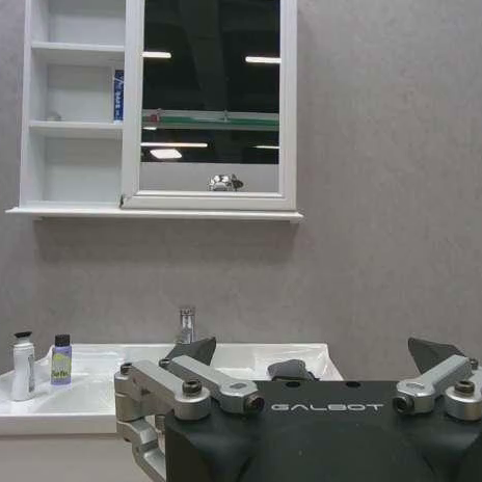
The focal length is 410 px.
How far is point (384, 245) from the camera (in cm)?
122.7
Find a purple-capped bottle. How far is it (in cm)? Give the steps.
Position in the image: (60, 359)
Endpoints: (61, 335), (61, 384)
Apparent size = 384 - 335 = 49 px
True size ≈ 12.2 cm
Depth = focal length · true size / apparent size = 410 · 12.2 / 49 = 102.1 cm
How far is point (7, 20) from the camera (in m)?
1.172
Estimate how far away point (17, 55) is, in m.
1.173
